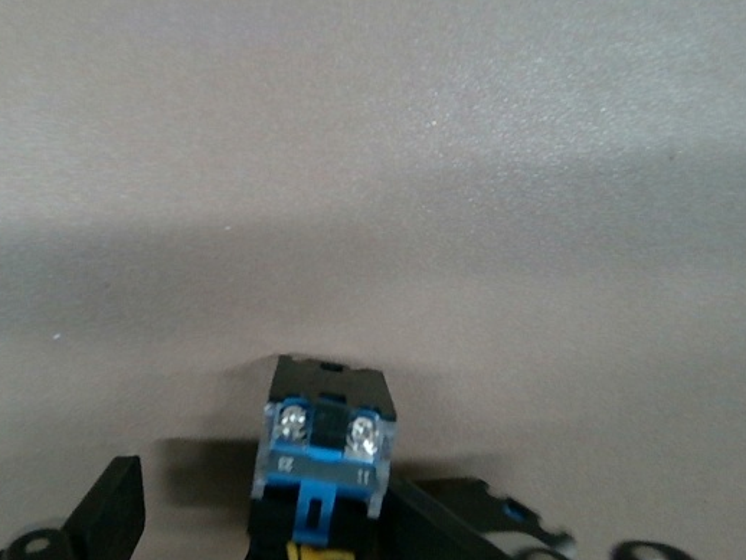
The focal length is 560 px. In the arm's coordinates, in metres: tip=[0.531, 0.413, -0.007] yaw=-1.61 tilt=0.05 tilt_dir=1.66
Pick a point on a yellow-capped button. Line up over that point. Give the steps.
Yellow-capped button: at (323, 467)
Spot straight below the gripper: (267, 477)
Offset right in the picture ~ 0.017 m
Offset up in the picture ~ 0.024 m
Picture right, in the arm's axes = (cos(yaw), sin(yaw)) = (cos(-1.61), sin(-1.61)) = (-0.039, -0.999)
Picture up, in the arm's axes = (-sin(yaw), cos(yaw)) = (0.999, -0.039)
Move = offset right * picture right + offset up * picture up = 0.017 * (-0.039, -0.999) + 0.024 * (0.999, -0.039) = (0.023, -0.018) m
Goal = tip + move = (0.531, 0.413) + (0.023, -0.018) = (0.554, 0.395) m
Length of the move = sqrt(0.023**2 + (-0.018)**2) = 0.029 m
Lined up before moving (within 0.02 m)? 0.029 >= 0.02, so no
